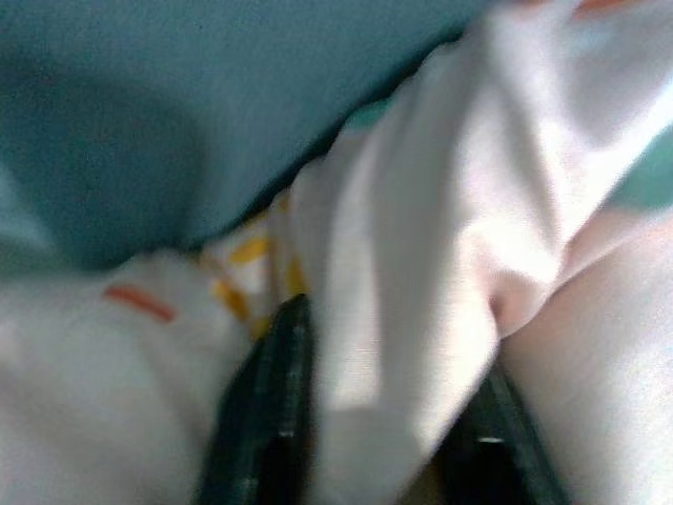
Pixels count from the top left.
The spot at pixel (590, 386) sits 0.07 m from the camera.
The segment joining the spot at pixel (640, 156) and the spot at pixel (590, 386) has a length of 0.04 m.
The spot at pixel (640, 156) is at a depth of 0.07 m.
